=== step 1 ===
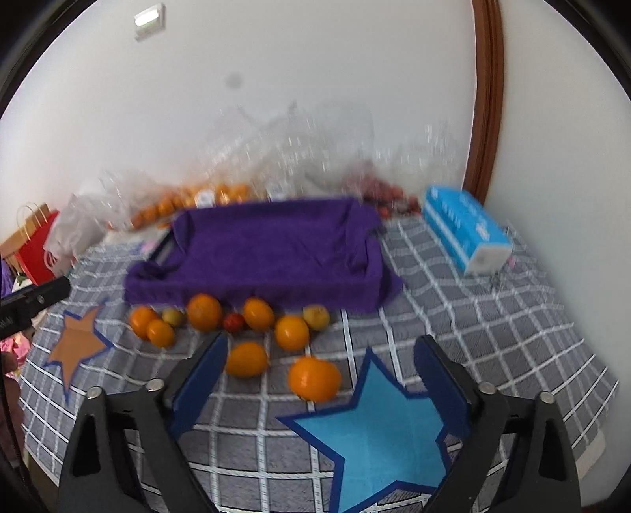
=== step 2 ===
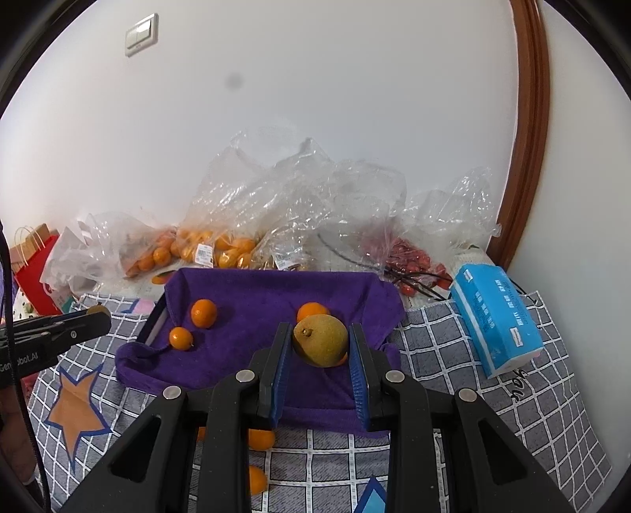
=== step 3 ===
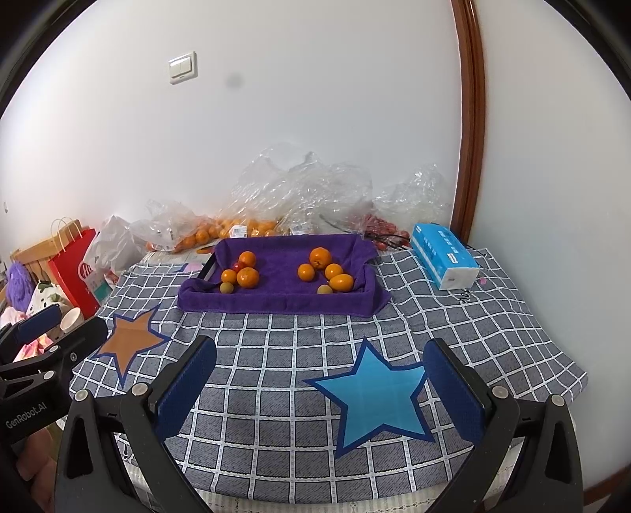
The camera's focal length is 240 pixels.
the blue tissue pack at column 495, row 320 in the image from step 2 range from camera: 232 millimeters
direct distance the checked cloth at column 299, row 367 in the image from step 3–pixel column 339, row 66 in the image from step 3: 666 millimeters
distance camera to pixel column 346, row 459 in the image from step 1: 147 millimeters
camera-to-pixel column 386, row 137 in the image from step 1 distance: 484 millimeters
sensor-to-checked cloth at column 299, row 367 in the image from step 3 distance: 312 millimeters
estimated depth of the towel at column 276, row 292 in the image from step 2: 359 millimeters
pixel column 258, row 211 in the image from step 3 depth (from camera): 605 millimeters
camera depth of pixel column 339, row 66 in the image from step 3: 458 millimeters
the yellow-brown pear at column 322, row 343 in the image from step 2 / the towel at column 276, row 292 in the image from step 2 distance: 266 millimeters
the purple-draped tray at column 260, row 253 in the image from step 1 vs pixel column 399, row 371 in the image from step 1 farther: the purple-draped tray at column 260, row 253 in the image from step 1
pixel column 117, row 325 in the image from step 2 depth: 303 millimeters
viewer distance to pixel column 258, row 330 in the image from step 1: 245 millimeters
